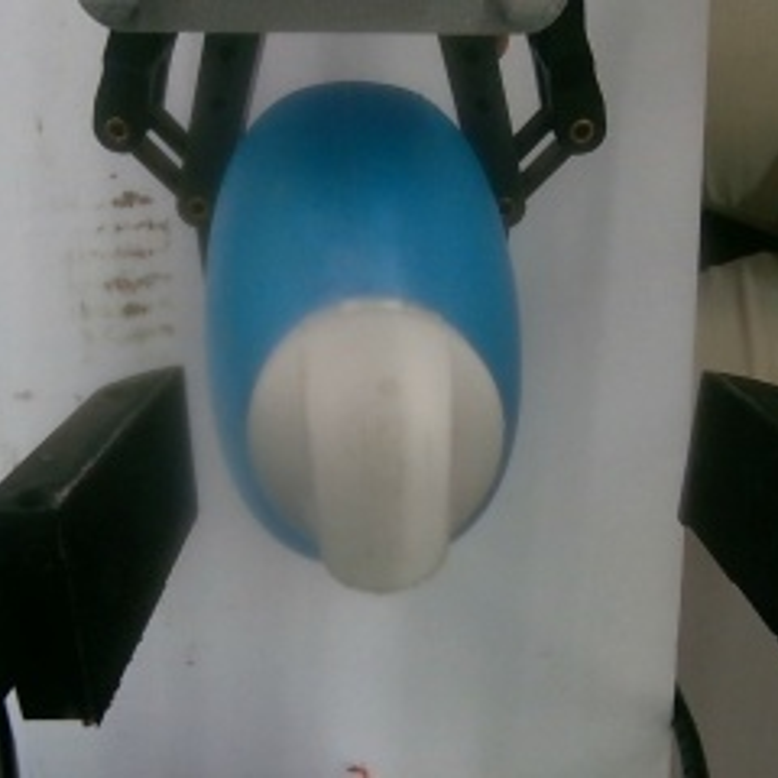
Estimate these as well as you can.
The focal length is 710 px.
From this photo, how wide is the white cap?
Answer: ~3.3 cm
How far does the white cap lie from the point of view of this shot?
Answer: ~8.4 cm
